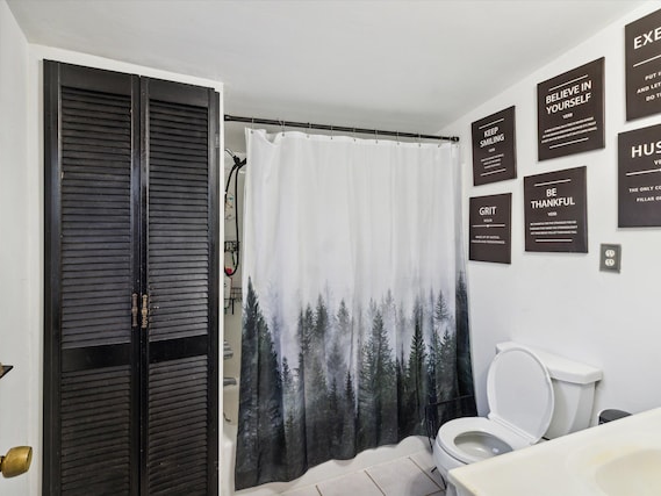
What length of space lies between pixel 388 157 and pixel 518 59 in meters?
0.83

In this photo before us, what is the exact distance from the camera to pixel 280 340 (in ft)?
6.36

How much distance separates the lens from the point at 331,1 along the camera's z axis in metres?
1.23

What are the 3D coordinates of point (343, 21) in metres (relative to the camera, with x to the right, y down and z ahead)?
(0.05, -0.90, 1.34)

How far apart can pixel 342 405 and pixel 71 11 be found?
2262 mm

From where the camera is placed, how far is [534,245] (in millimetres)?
1847

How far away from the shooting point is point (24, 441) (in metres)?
1.32

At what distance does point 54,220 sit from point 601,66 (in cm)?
241

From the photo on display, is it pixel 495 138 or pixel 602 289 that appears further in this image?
pixel 495 138

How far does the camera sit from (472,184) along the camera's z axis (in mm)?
2292

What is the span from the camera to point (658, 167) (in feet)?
4.32

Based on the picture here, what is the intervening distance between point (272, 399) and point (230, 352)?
0.42 meters

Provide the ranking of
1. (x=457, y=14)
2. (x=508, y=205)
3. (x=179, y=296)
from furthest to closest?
(x=508, y=205) → (x=179, y=296) → (x=457, y=14)

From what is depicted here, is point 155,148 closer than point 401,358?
Yes

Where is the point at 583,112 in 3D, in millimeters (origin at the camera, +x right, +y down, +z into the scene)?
(1171, -629, 1577)

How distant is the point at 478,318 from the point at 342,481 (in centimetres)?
134

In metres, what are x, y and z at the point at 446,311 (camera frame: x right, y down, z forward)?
(0.79, 0.44, 2.31)

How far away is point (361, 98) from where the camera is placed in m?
1.98

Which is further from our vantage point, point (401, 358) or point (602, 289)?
point (401, 358)

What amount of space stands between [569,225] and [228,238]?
2.03 meters

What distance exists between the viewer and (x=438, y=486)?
201cm

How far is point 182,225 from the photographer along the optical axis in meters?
1.58

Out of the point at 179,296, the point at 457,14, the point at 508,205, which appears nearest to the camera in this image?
the point at 457,14
